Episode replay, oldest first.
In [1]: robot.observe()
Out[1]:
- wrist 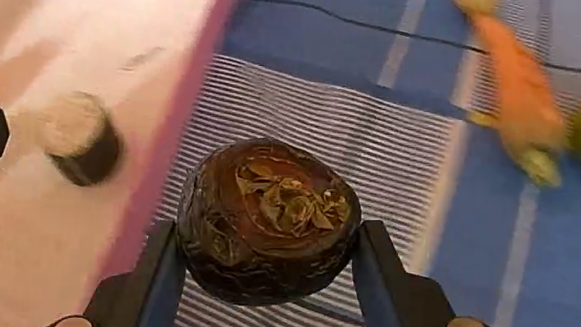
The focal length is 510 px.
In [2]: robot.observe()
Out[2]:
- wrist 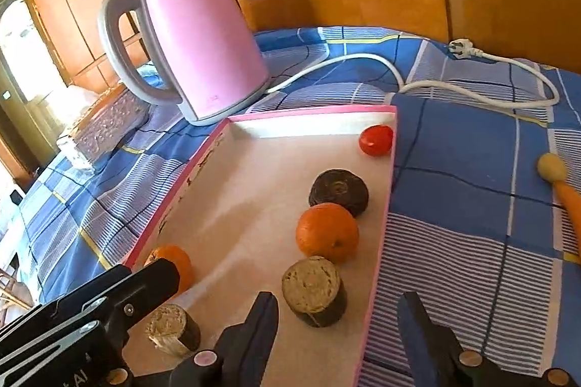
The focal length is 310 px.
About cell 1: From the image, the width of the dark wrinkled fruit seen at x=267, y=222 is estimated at 0.04 m.
